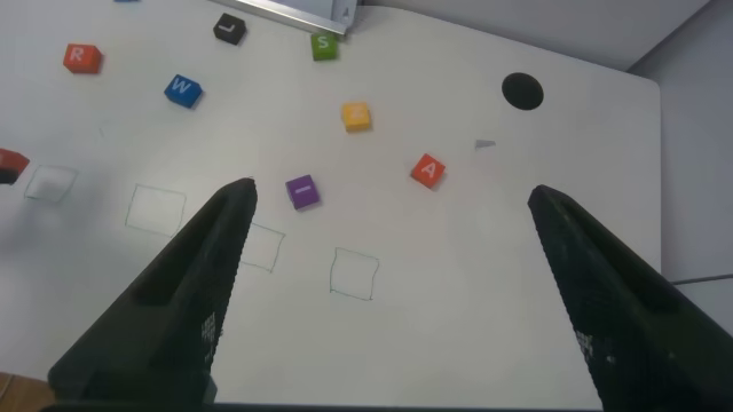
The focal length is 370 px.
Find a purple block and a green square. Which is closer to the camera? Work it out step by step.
Purple block: pixel (301, 187), depth ≈ 41.6 cm
Green square: pixel (324, 45), depth ≈ 47.2 cm
Comparison: 41.6 < 47.2
Closer to the camera: purple block
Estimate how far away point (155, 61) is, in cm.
46.0
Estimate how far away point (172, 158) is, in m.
0.427
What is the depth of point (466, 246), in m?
0.433
